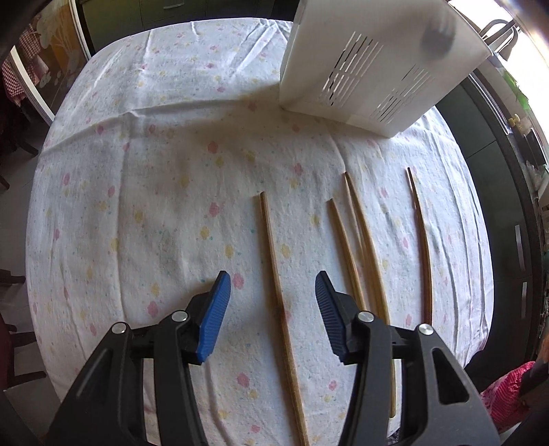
the spot at (x=220, y=220) distance from lens (inches) = 5
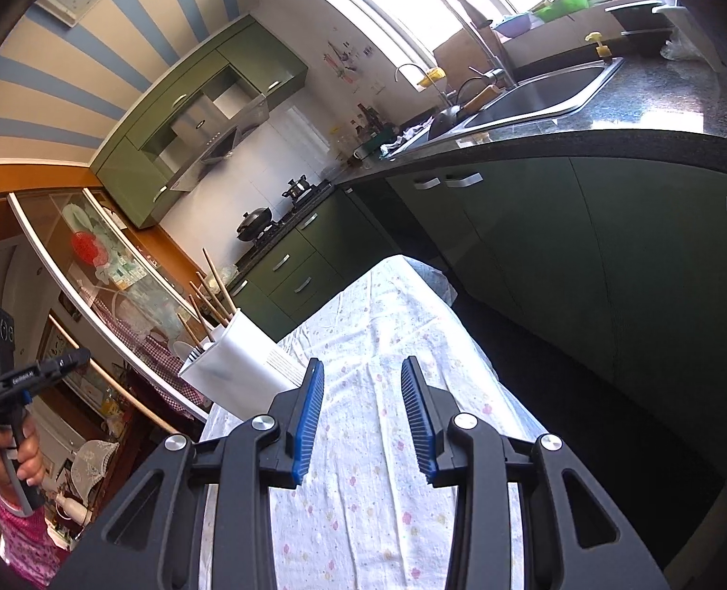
the spot at (x=316, y=221) distance from lens (inches) = 75
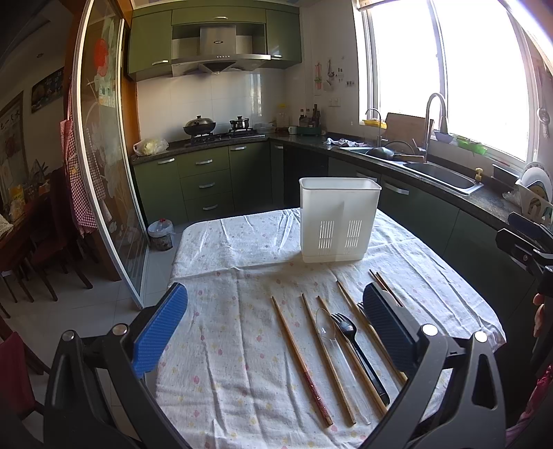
the spot at (x=383, y=360) distance from lens (inches) = 9
